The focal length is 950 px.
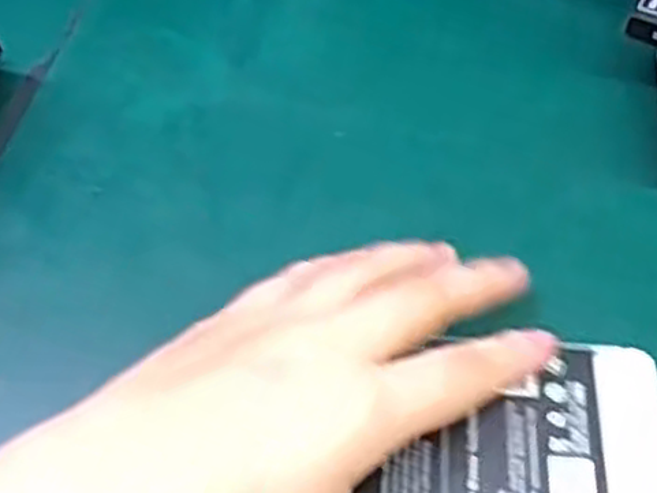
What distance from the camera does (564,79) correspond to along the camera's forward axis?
384mm

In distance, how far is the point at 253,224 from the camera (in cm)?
35.2

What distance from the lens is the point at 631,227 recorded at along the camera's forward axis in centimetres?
35.0

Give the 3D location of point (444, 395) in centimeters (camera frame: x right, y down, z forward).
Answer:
(3.3, 4.1, 27.3)

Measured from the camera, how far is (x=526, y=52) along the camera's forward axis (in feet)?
1.284

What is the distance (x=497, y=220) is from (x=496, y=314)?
0.047m

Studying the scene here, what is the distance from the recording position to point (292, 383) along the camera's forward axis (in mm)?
266

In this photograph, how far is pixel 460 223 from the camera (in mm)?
353

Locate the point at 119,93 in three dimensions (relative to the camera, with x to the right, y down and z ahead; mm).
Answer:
(-84, -63, 386)

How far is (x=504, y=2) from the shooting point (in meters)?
0.404

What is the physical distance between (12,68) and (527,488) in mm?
258

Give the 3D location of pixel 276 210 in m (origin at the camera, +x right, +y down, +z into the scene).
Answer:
(-0.019, -0.014, 0.355)

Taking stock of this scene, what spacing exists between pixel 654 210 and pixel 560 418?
99 millimetres

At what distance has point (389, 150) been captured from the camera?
0.368m

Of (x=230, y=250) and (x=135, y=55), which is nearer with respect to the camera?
(x=230, y=250)

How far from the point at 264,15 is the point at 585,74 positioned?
139 millimetres

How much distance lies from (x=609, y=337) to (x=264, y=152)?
0.144 m

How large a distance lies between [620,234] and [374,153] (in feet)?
0.319

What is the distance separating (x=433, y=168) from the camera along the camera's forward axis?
1.198ft
